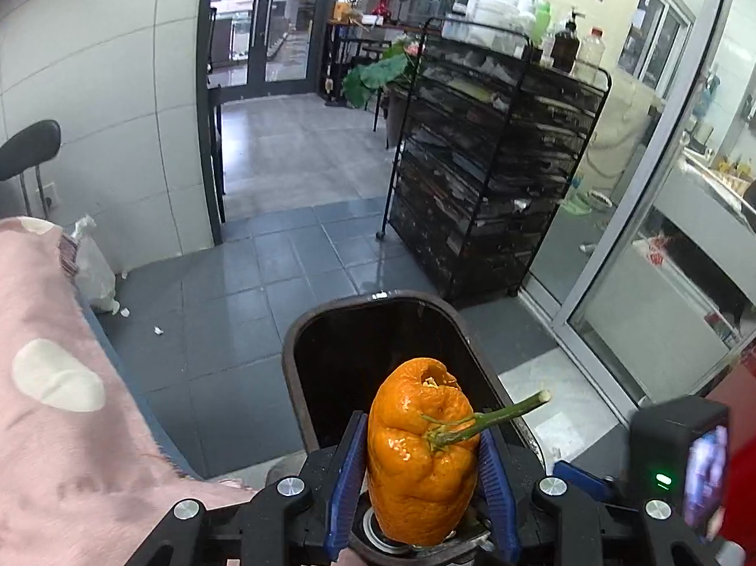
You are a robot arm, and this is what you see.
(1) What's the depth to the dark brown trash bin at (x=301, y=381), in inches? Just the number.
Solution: 13.3
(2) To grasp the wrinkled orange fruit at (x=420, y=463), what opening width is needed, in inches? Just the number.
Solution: 1.3
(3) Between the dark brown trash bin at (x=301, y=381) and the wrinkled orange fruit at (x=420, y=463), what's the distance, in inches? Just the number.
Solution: 10.5
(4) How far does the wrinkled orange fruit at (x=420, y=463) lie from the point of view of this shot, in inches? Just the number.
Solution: 3.9
